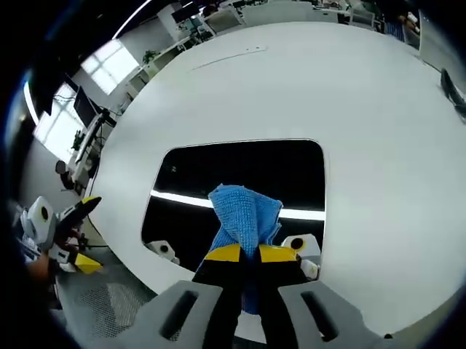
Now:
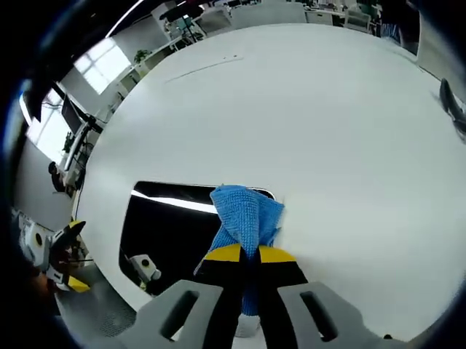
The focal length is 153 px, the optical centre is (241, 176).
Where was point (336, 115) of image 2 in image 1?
[354, 91]
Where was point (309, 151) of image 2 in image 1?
[338, 115]
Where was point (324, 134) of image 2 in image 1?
[348, 104]
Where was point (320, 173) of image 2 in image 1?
[350, 130]
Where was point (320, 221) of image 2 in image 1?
[359, 164]
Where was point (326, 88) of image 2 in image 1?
[343, 73]
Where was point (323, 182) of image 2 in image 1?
[354, 136]
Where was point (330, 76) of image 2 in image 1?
[344, 65]
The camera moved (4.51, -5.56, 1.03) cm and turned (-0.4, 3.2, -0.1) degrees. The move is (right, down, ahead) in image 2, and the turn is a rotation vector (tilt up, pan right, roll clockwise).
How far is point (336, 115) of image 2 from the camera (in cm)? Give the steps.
Same point in image 1: (354, 91)
Lens distortion: too large to triangulate
Depth by eye ≈ 17.0 cm
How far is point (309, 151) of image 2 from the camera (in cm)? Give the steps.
Same point in image 1: (338, 115)
Lens distortion: too large to triangulate
Depth by eye ≈ 15.9 cm
